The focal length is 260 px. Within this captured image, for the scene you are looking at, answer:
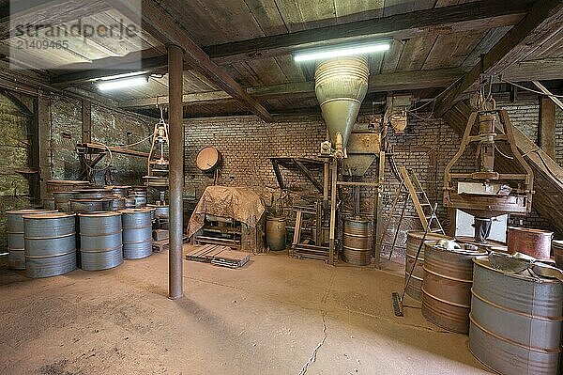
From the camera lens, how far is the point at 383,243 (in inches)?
231

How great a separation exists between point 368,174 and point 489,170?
3489 millimetres

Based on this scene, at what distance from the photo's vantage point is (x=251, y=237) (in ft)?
18.2

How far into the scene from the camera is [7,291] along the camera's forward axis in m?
3.36

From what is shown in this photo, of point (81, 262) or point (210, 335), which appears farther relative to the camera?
point (81, 262)

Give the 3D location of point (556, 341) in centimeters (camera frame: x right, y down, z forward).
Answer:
(214, 119, 202)

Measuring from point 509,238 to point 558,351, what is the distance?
1151mm

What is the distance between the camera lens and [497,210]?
2342 mm

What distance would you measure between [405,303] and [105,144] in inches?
278

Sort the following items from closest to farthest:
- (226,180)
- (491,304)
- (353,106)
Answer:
(491,304), (353,106), (226,180)

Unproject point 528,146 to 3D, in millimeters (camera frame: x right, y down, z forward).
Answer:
(3975, -664, 4195)

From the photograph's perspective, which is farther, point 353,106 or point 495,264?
point 353,106

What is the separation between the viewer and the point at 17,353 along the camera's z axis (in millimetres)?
2219

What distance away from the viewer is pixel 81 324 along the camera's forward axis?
2680 millimetres

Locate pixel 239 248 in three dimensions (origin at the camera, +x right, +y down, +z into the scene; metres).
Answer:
(-0.90, 1.32, 5.65)

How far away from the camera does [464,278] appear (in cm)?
265

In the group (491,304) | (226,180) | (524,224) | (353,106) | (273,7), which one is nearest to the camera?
(491,304)

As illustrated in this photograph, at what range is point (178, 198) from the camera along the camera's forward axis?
130 inches

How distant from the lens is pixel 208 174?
7.50 metres

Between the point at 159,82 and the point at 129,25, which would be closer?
the point at 129,25

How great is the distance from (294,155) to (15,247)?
18.0 ft

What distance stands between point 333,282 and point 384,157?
2.47 metres

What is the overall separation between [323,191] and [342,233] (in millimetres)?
1017
